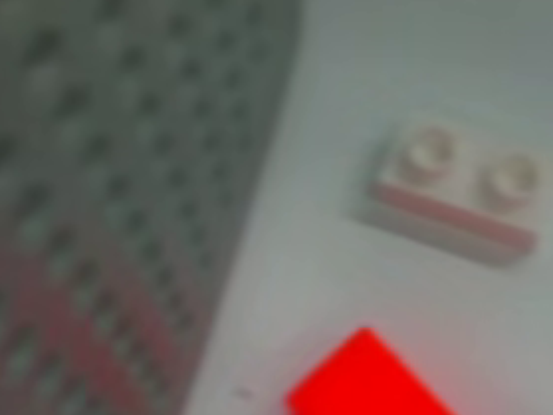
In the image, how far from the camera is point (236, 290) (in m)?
0.223

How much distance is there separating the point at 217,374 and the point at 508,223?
5.9 cm

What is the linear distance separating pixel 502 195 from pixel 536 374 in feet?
0.107

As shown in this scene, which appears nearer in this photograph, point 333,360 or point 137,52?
point 137,52

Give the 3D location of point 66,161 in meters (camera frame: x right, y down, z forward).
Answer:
(-0.020, -0.004, 0.116)

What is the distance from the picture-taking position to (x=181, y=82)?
0.482 ft

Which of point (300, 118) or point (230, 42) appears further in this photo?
point (300, 118)

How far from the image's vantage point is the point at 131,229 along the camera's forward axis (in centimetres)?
14.3

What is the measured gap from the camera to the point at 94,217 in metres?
0.128

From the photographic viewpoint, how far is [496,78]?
235mm

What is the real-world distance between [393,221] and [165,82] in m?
0.094

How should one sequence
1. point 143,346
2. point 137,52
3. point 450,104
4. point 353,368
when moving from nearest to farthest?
1. point 137,52
2. point 143,346
3. point 353,368
4. point 450,104

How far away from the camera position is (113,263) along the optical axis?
5.48 inches

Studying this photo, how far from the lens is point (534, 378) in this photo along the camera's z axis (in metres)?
0.213

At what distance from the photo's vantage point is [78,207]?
122 mm

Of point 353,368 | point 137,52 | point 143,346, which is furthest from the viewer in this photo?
point 353,368

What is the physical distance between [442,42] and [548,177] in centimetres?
3.6

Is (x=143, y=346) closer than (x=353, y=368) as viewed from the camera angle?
Yes

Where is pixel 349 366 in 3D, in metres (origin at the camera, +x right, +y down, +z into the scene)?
(0.012, 0.027, 0.201)

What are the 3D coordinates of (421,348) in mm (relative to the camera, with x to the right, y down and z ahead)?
(26, 25, 217)

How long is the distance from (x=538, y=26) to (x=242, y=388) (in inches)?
3.60

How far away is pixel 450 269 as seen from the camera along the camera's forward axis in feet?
0.728
